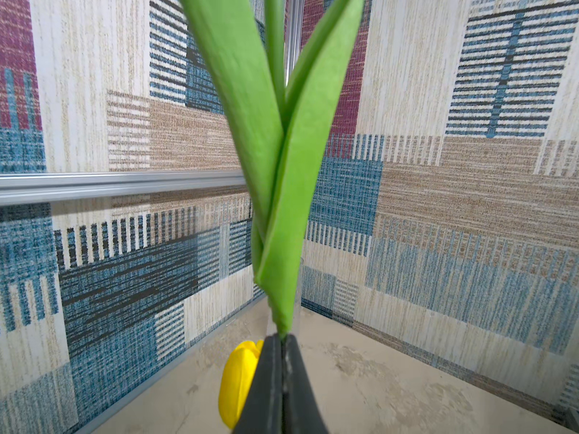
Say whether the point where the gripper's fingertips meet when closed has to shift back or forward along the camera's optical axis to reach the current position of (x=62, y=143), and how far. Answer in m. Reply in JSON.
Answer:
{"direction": "forward", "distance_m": 0.223}

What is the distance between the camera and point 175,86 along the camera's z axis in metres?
0.435

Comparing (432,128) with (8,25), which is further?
(432,128)

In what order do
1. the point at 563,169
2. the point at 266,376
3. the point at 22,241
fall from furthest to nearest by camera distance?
the point at 563,169 > the point at 22,241 > the point at 266,376

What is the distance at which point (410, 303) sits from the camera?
2.186ft

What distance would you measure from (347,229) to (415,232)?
0.175m

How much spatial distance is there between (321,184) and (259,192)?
0.679 meters

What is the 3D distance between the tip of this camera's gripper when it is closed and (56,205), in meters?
0.407

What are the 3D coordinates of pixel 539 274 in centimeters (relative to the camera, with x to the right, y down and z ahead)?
(50.9, 10.9, 52.1)

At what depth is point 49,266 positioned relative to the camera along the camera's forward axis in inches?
13.35

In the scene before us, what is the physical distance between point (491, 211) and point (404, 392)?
403mm

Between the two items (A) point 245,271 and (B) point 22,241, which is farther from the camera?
(A) point 245,271

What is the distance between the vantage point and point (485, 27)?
49.2 cm

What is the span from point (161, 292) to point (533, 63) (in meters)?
0.842

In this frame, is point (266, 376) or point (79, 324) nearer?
point (266, 376)

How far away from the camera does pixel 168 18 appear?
1.298ft

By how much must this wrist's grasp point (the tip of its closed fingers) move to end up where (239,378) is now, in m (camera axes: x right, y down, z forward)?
(-0.026, 0.042, 0.052)

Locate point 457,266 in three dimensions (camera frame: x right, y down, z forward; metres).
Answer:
(0.395, 0.108, 0.593)

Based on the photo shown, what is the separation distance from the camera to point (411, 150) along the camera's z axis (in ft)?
1.963

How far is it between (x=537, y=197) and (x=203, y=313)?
2.531 ft

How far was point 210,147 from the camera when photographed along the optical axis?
536 millimetres

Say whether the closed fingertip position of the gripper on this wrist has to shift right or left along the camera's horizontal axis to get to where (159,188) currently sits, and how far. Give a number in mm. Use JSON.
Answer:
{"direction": "left", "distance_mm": 212}

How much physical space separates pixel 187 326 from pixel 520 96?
843 millimetres

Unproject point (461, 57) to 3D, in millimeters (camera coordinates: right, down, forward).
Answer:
(362, -314, 518)

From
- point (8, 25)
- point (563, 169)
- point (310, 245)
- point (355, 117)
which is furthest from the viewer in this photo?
point (310, 245)

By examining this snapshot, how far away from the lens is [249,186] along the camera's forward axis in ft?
0.238

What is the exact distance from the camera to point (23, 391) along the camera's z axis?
34.0cm
